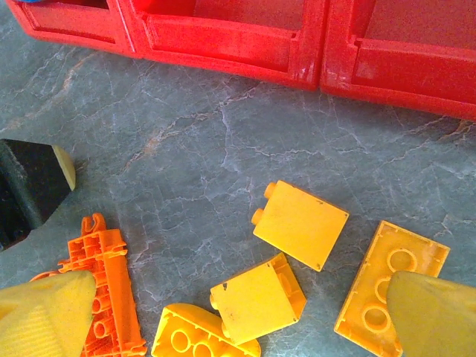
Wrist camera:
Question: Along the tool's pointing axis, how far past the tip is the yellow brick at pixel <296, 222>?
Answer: Around 5.2 centimetres to go.

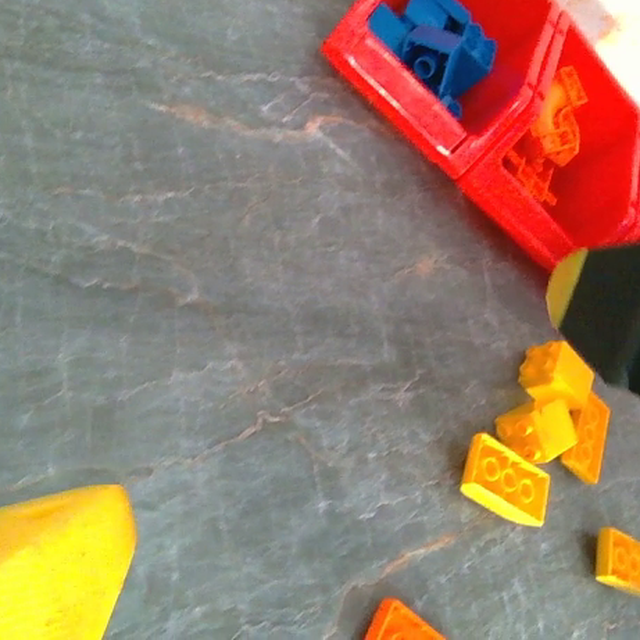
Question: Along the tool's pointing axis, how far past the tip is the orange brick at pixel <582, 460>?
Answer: Around 23.4 centimetres to go.

